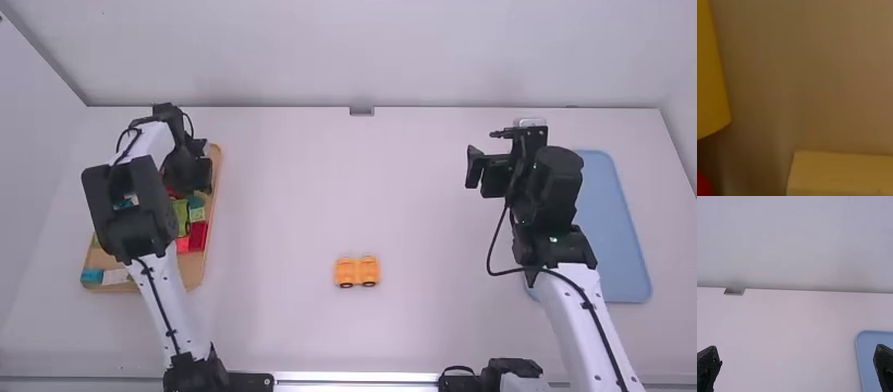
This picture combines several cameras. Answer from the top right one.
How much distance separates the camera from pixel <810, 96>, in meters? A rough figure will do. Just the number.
0.08
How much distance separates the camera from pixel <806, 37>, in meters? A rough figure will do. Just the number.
0.07
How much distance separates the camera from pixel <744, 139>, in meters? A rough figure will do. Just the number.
0.09
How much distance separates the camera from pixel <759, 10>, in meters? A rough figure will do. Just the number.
0.07
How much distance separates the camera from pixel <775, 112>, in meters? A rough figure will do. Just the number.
0.08
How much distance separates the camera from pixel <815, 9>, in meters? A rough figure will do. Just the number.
0.07
